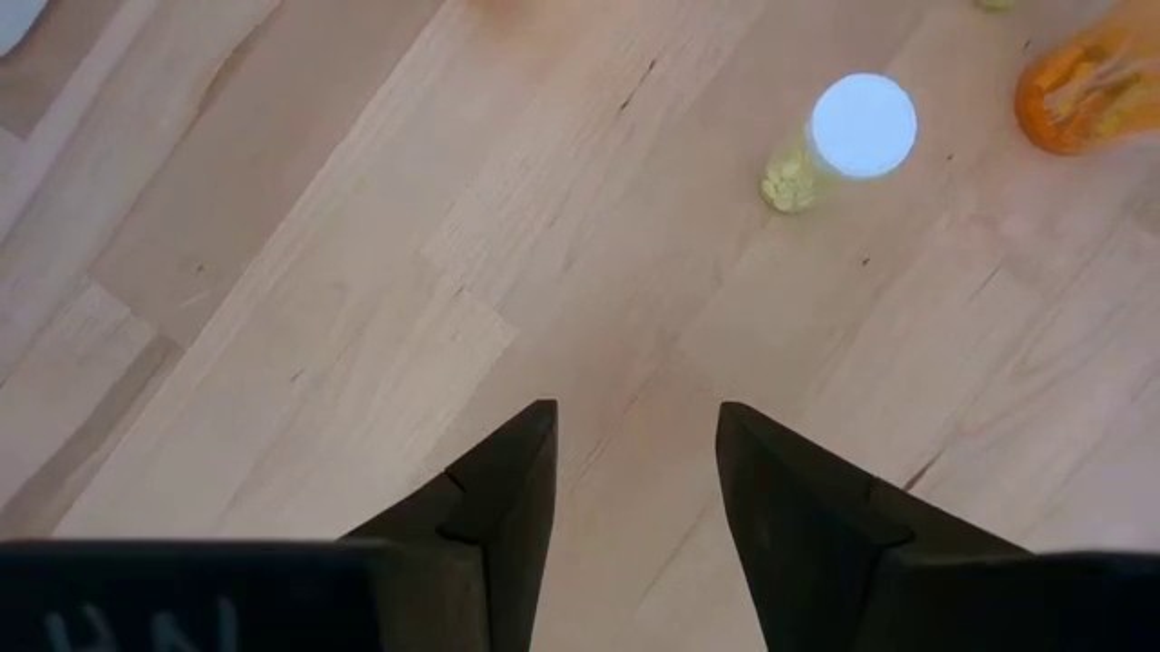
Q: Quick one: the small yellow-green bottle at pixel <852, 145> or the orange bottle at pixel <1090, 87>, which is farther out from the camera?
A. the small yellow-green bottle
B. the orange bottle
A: B. the orange bottle
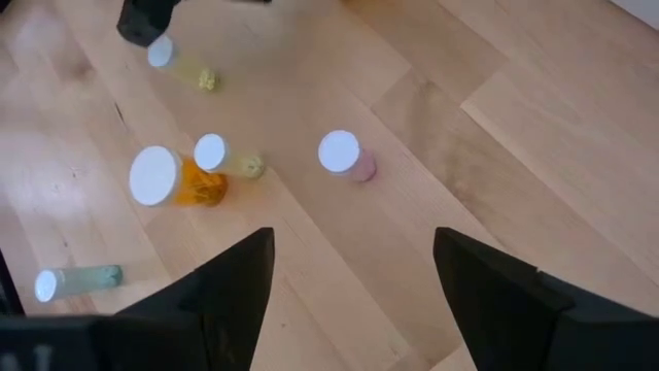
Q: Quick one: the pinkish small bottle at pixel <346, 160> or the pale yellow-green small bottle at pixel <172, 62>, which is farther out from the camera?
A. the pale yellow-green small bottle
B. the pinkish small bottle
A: A. the pale yellow-green small bottle
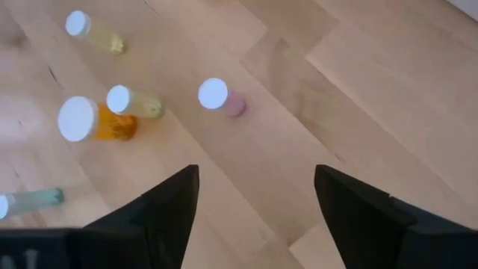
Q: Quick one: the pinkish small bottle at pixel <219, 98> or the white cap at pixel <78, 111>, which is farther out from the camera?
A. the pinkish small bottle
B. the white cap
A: B. the white cap
